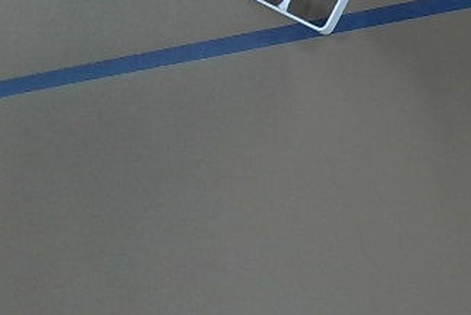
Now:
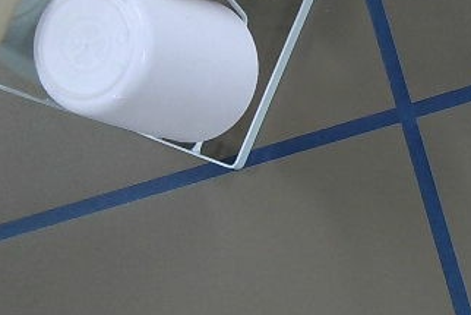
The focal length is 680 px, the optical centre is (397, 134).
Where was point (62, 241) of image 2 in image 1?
[130, 92]
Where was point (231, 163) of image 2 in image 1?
[321, 25]
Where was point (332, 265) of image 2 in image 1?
[420, 149]
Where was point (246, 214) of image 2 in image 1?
[331, 84]
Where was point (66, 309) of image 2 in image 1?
[131, 165]
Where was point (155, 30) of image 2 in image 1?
out of view
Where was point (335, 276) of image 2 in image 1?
[423, 160]
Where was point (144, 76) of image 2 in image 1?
out of view
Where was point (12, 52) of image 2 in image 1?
out of view
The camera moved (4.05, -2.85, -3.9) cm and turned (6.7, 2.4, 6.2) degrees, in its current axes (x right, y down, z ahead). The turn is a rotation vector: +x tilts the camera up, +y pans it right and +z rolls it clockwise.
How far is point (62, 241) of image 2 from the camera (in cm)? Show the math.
Match in image 1: (130, 92)
Lens distortion: small
With the camera's turn undone = (130, 92) rotated by (-6.7, -2.4, -6.2) degrees = (97, 203)
Disparity in y = 203 − 241 = -38 px
Pixels from centre = 203 − 134 = 69 px
Depth = (focal length × move down − pixels from centre × move ahead) ÷ disparity = (680 × (-2.85) − 69 × (-3.9)) ÷ (-38) = (-1938 − (-269.1)) ÷ (-38) = -1668.9 ÷ (-38) = 43.9 cm
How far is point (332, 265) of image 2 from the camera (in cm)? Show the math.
Match in image 1: (420, 149)
Lens distortion: small
With the camera's turn undone = (420, 149) rotated by (-6.7, -2.4, -6.2) degrees = (397, 228)
Disparity in x = 397 − 332 = 65 px
Pixels from centre = 397 − 397 = 0 px
Depth = (focal length × move right − pixels from centre × move ahead) ÷ disparity = (680 × 4.05 − 0 × (-3.9)) ÷ 65 = (2754 − 0) ÷ 65 = 2754 ÷ 65 = 42.4 cm
